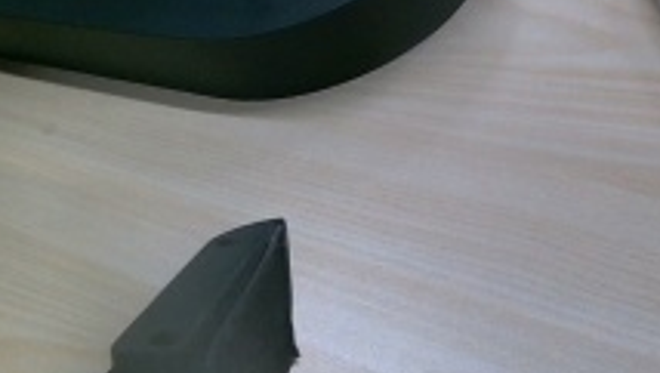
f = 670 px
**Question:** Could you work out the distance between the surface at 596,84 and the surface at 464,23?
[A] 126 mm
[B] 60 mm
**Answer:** B

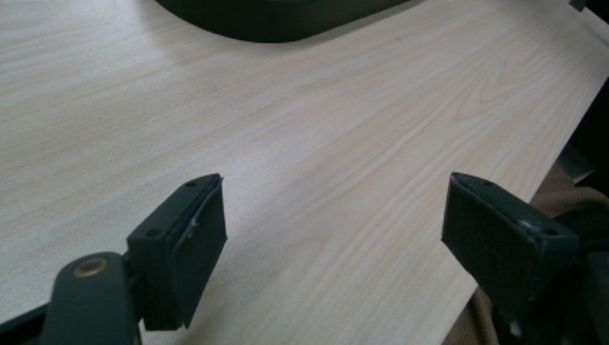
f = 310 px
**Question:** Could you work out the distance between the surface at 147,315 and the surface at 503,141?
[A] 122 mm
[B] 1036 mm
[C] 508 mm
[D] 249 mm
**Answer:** D

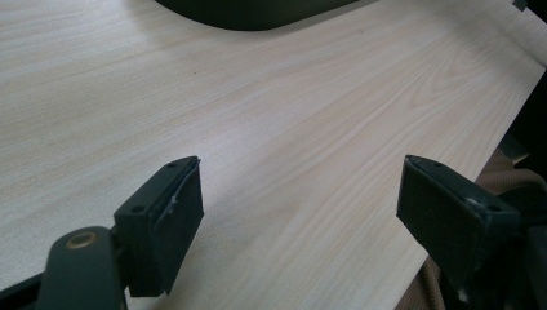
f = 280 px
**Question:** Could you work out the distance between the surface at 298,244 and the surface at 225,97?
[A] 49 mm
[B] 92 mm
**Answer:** B

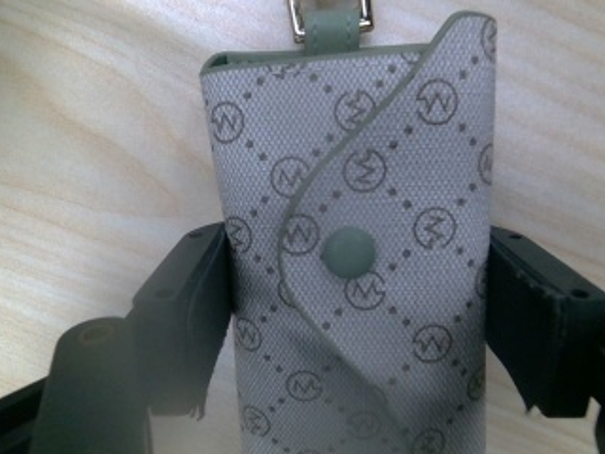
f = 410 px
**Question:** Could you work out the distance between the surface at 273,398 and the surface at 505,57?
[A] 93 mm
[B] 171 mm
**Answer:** A

